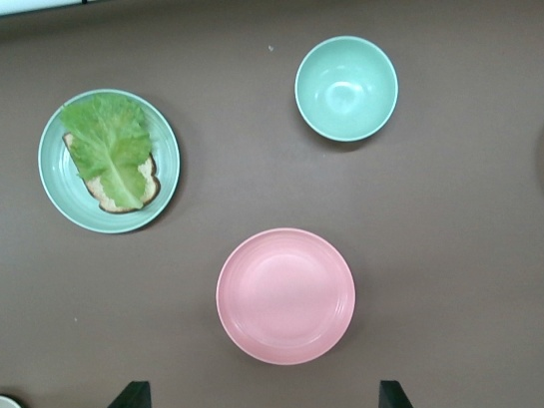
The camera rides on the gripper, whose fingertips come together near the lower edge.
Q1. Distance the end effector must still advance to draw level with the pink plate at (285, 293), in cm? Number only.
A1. 40.8

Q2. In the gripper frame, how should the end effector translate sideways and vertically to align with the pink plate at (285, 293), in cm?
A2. right 0.3, then down 4.8

